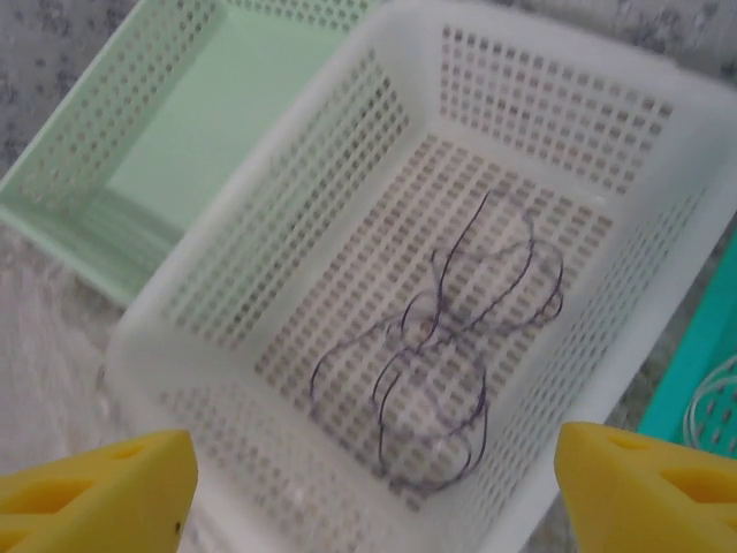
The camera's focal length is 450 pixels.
To reach the teal basket @ (709, 340), the white basket @ (446, 103) would have to move horizontally in the image, toward the right.
versus the white basket @ (446, 103), the teal basket @ (709, 340) in camera depth: closer
Vertical direction in the photo, the teal basket @ (709, 340) to the white basket @ (446, 103): up.
